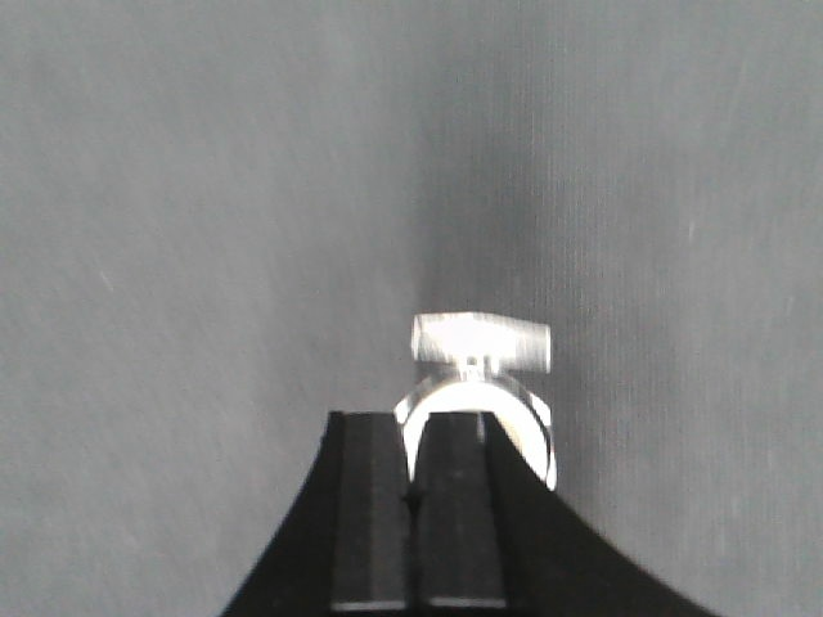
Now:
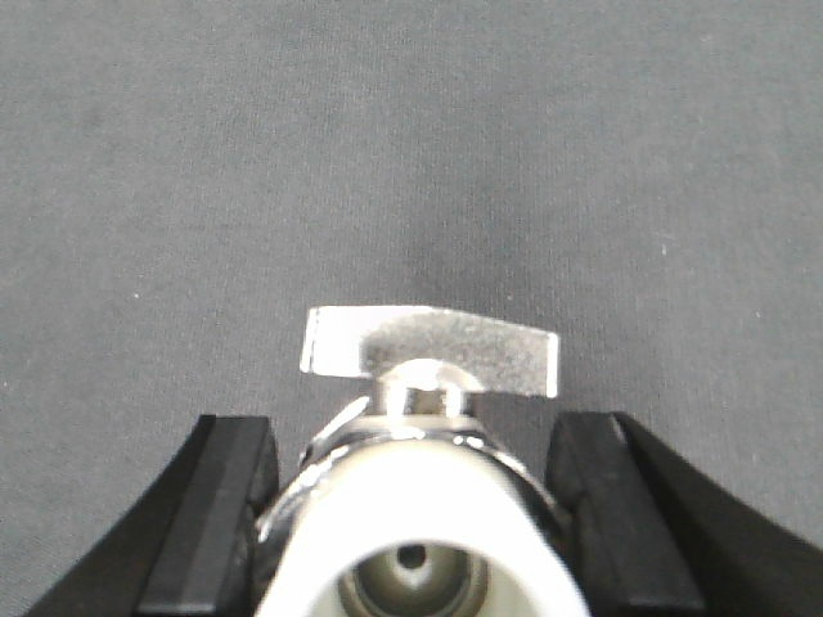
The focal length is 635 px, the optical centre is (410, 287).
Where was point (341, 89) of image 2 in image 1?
[325, 29]
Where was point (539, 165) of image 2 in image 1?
[554, 127]
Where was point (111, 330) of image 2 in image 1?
[86, 321]
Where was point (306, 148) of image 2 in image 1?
[288, 105]
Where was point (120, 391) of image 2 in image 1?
[103, 389]
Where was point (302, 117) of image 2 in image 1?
[282, 65]
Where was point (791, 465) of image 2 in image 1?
[810, 467]
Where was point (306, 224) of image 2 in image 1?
[293, 198]
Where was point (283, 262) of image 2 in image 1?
[270, 243]
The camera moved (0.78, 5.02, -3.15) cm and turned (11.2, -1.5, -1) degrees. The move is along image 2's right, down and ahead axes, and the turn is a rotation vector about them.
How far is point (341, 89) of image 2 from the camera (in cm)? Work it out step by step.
Match in image 1: (325, 29)
Lens distortion: small
With the camera's turn undone = (325, 29) rotated by (-11.2, 1.5, 1) degrees = (349, 164)
Parallax in y = 164 - 89 = 75 px
Pixels from centre = 164 - 287 = -123 px
Depth = (focal length * move down - pixels from centre * move ahead) / parallax = (635 * 5.02 - (-123) * (-3.15)) / 75 = (3187.7 - 387.45) / 75 = 2800.25 / 75 = 37.3 cm
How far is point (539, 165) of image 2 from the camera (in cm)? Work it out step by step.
Match in image 1: (554, 127)
Lens distortion: small
With the camera's turn undone = (554, 127) rotated by (-11.2, 1.5, 1) degrees = (569, 256)
Parallax in y = 256 - 165 = 91 px
Pixels from centre = 256 - 287 = -31 px
Depth = (focal length * move down - pixels from centre * move ahead) / parallax = (635 * 5.02 - (-31) * (-3.15)) / 91 = (3187.7 - 97.65) / 91 = 3090.05 / 91 = 34.0 cm
